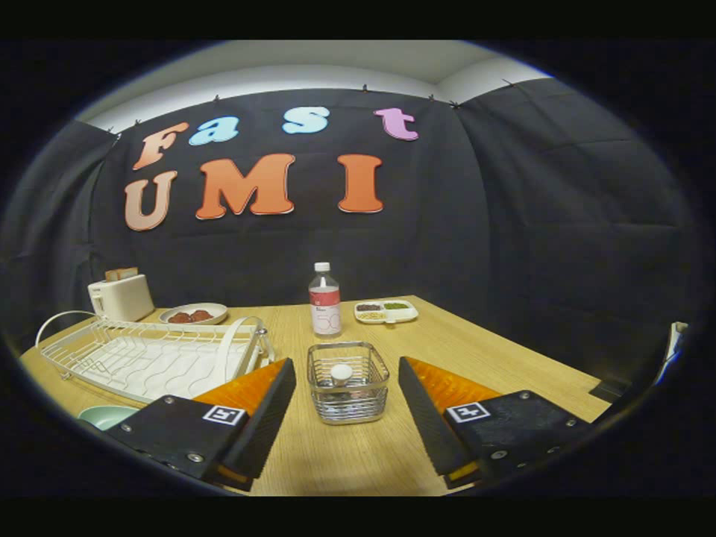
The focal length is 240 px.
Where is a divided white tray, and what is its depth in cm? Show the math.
Location: (385, 310)
Endpoints: (353, 311), (418, 311)
Size in pixels = 418 - 353 = 65 px
Physical size ≈ 16.5 cm
Distance from the camera = focal length · physical size / size in pixels = 240 · 16.5 / 65 = 60.9 cm
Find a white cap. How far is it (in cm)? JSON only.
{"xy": [323, 267], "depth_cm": 46.6}
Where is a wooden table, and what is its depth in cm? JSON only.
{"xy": [377, 455], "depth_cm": 17.3}
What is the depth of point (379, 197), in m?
0.772
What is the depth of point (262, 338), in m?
0.407
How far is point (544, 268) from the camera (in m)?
0.641
